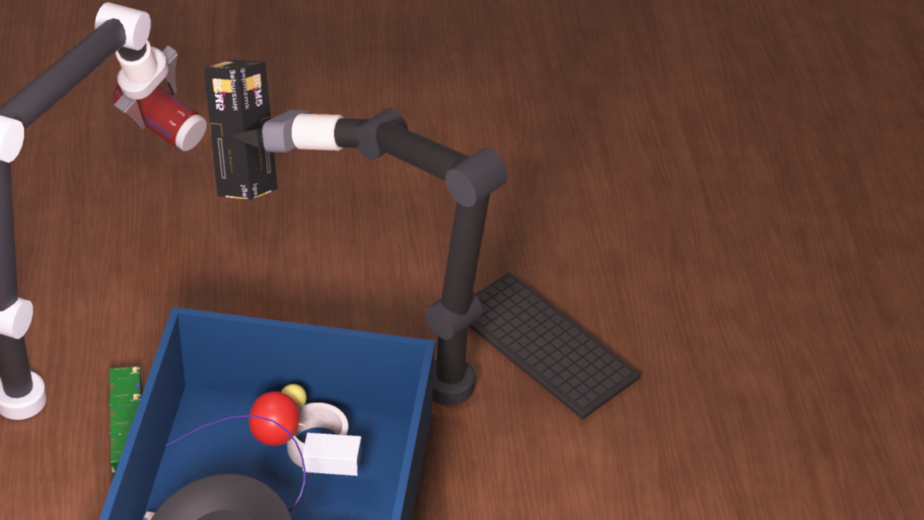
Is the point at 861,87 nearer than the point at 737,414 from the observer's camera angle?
No

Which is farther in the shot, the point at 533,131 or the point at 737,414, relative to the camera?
the point at 533,131

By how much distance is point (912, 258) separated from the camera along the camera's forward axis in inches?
121.12

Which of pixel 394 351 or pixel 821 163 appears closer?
pixel 394 351

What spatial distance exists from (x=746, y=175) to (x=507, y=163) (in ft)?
1.41

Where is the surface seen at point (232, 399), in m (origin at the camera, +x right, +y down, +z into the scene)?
(-0.358, 0.217, 2.786)

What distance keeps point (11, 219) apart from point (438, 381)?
2.300 feet

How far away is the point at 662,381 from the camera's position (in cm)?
285.4

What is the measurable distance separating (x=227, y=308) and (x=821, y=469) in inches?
38.69

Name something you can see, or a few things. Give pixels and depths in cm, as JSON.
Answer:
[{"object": "box", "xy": [237, 114], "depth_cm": 282.7}]

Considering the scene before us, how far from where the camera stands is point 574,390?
2811 mm

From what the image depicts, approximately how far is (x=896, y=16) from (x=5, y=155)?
1899mm

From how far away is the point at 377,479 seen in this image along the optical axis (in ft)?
8.82

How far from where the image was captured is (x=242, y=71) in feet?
9.22

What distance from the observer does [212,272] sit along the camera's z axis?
298.1cm

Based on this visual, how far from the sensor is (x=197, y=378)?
2782 mm

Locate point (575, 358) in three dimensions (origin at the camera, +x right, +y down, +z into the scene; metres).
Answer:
(0.182, 0.157, 2.858)

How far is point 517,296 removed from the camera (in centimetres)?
294.9
